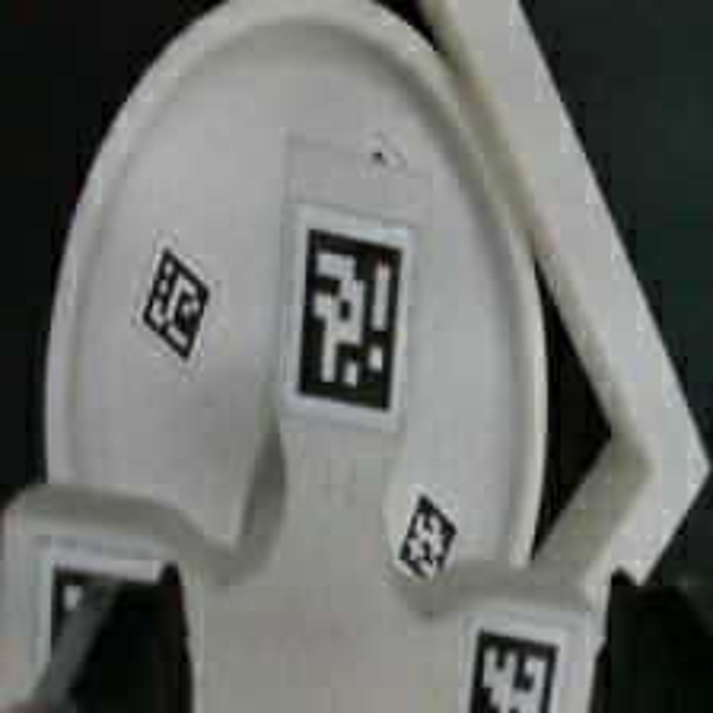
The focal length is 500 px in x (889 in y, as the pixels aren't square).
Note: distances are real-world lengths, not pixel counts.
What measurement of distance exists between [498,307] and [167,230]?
0.139 m

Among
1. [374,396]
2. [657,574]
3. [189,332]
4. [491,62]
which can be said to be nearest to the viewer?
[374,396]

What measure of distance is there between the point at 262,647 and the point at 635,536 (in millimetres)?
170

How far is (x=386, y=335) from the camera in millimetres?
107

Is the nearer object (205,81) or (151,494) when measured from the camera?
(205,81)

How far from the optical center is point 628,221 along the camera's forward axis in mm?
227

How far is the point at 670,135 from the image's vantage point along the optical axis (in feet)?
0.738

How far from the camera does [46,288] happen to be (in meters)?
0.203

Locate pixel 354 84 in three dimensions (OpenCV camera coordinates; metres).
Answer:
(-0.003, -0.061, 0.204)

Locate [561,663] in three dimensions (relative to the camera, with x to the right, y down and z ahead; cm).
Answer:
(4.7, 4.2, 12.0)

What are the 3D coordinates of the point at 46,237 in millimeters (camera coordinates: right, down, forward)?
(-126, -25, 201)

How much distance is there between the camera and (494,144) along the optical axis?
19.9cm

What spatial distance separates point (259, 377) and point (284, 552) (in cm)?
10.9

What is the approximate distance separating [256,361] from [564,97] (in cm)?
14.7

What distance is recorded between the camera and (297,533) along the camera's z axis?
0.358 ft

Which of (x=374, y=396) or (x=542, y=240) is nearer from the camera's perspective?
(x=374, y=396)

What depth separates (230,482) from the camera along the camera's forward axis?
8.55 inches

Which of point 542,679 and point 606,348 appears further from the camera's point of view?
point 606,348

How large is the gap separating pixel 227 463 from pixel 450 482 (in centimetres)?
9.9

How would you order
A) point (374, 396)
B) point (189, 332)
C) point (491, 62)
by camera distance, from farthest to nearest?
1. point (189, 332)
2. point (491, 62)
3. point (374, 396)

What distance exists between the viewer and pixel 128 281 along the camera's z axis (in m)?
0.203

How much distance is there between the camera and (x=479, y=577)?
4.71 inches

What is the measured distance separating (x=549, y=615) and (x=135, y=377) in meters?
0.166
